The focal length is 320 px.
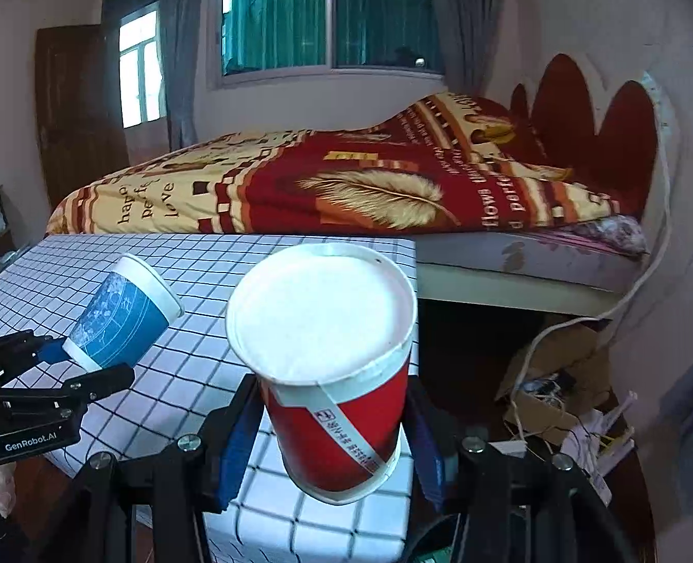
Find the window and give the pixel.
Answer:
(331, 13)

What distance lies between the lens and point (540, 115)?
1176mm

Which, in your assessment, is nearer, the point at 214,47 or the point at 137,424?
the point at 137,424

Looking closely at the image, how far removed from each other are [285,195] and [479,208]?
1.362 ft

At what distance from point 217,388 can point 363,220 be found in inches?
17.37

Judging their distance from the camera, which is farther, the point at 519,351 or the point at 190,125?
the point at 190,125

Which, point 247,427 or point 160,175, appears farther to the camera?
point 160,175

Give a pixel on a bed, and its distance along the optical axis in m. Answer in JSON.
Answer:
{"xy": [506, 260], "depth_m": 0.663}

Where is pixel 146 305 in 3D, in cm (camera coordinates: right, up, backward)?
(-13.3, -1.4, -18.0)

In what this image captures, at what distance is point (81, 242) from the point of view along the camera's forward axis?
0.67 meters

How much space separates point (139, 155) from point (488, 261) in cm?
304.1

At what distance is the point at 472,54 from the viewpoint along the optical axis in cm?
147.5

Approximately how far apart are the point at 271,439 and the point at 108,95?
3.20m

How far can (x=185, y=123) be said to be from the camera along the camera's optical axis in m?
1.88

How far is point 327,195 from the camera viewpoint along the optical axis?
65.0 centimetres

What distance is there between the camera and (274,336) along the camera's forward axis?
0.247 ft

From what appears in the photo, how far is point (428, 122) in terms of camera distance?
138.5 centimetres

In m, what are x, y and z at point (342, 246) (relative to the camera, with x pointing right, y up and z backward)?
(-0.001, 0.011, -0.097)

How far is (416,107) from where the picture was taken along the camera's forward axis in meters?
1.56
